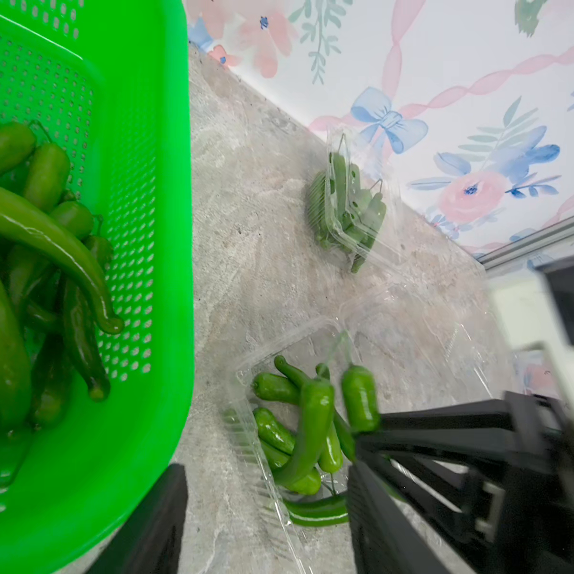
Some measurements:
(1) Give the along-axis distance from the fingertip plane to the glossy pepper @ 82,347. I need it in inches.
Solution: Roughly 3.3 in
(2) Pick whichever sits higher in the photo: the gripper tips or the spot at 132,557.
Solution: The gripper tips
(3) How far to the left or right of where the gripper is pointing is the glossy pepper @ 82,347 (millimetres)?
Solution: Left: 104 mm
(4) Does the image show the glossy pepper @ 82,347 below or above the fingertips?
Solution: Above
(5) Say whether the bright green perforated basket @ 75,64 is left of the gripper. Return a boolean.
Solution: True
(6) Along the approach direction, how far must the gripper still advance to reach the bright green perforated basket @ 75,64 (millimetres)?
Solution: Roughly 272 mm
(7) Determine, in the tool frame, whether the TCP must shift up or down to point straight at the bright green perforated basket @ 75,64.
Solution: Up
